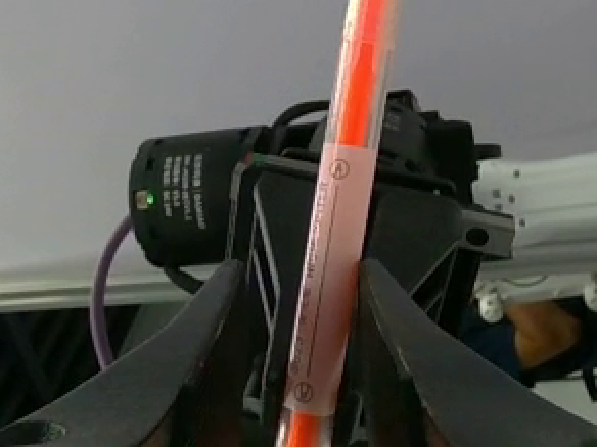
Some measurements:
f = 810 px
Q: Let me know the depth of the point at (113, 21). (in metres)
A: Approximately 0.76 metres.
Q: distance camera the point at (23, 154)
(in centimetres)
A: Close to 86 centimetres.
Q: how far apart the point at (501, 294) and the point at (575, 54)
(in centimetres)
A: Estimated: 91 centimetres.
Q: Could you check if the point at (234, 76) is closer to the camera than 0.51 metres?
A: no
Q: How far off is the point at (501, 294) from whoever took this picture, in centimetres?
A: I'd say 156 centimetres.
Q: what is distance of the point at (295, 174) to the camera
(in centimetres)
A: I'd estimate 21 centimetres.
